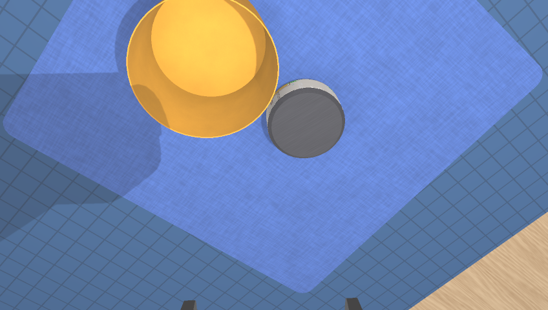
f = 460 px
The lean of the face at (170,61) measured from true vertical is 90 degrees.
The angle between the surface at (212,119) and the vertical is 4 degrees.
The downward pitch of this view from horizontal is 60 degrees.
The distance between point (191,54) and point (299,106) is 12.6 centimetres.
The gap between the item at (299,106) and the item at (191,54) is 2.6 centimetres.
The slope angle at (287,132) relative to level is 0 degrees.
